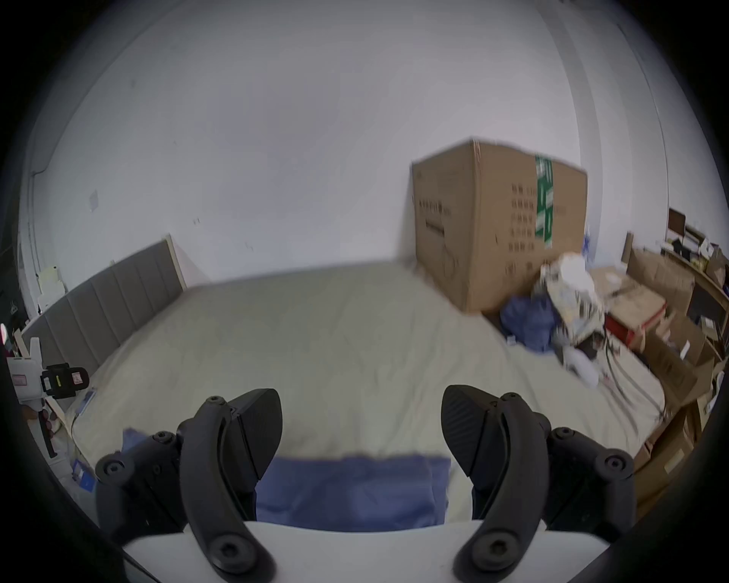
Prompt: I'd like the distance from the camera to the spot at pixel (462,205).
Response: 55.0 centimeters from the camera.

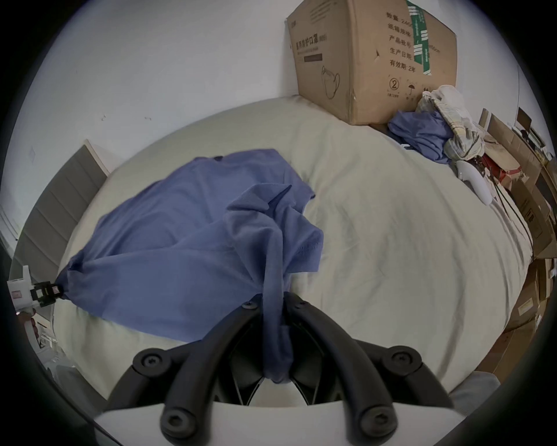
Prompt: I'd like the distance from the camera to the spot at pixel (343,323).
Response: 13.6 centimeters from the camera.

